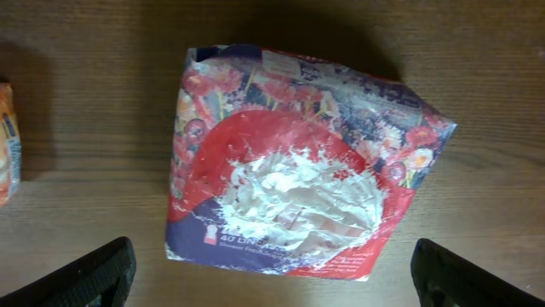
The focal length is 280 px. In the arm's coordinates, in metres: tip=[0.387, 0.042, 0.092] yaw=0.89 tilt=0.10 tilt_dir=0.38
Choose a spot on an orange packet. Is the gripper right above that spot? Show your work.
Orange packet: pixel (14, 153)
Going straight down, the gripper lands at: (262, 184)
Gap right in the image: about -0.147 m
Gap up in the image: about -0.002 m
Image right, in the arm's axes = (cos(yaw), sin(yaw)) = (cos(0.89), sin(0.89)) = (0.629, 0.777)
Image up, in the arm's axes = (-sin(yaw), cos(yaw)) = (-0.777, 0.629)
Move = gap right * image right + gap up * image up = -0.147 * (0.629, 0.777) + (-0.002) * (-0.777, 0.629) = (-0.091, -0.115) m
Goal = tip + move = (0.387, 0.042) + (-0.091, -0.115) = (0.296, -0.073) m
Length of the move = sqrt((-0.091)^2 + (-0.115)^2) = 0.147 m
Lined up (within 0.02 m)? 0.147 >= 0.02, so no
